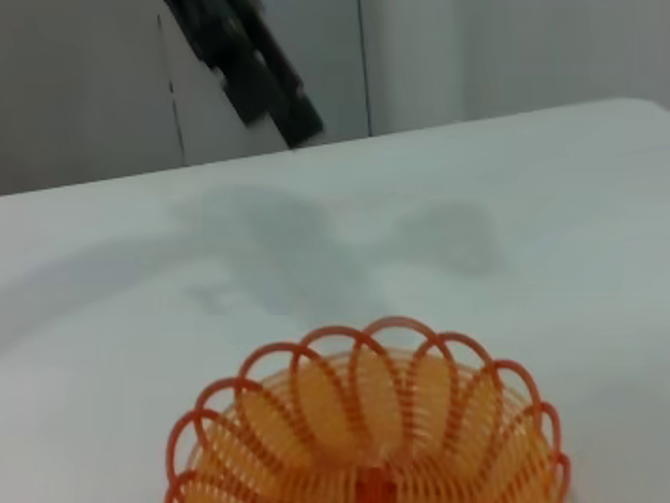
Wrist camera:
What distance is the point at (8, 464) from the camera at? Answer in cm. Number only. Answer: 49.9
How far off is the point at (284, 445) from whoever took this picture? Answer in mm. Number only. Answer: 459
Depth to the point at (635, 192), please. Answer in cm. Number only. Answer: 72.2
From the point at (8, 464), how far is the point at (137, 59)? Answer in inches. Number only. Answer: 59.7
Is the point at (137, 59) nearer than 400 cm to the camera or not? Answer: yes
